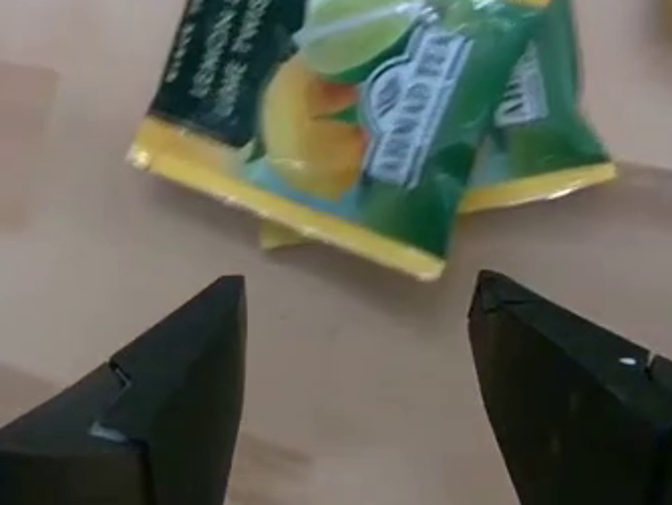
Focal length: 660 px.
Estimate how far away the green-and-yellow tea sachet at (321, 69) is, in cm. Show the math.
True size: about 7.4 cm
Edges: (182, 18), (488, 132)
Size in the image = sqrt((488 - 182)^2 + (132 - 18)^2) = 327 px
Distance from the camera = focal length * true size / size in the image = 660 * 7.4 / 327 = 14.9 cm
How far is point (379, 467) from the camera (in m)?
0.143
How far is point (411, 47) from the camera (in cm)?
13.8
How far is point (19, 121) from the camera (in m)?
0.168
